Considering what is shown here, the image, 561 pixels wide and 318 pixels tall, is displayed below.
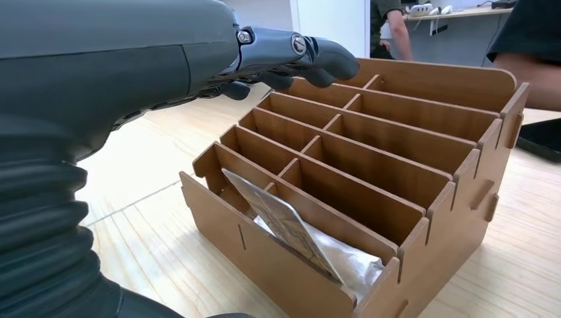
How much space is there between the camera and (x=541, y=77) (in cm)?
48.5

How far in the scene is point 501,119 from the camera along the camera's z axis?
0.153m

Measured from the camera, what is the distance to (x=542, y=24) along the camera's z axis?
1.545ft

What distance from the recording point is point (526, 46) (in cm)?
48.5
